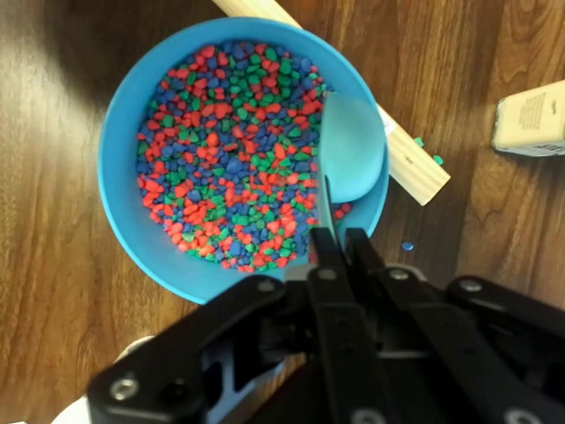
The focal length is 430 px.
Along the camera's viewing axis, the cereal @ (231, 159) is 28.9 centimeters out.
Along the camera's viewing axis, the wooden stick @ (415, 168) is 33.9 centimeters out.
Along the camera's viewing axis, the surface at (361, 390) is 7.6 centimeters out.
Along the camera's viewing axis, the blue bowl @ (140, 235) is 26.2 centimeters out.
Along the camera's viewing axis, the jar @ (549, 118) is 29.2 centimeters out.
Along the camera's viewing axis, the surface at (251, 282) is 12.0 centimeters out.
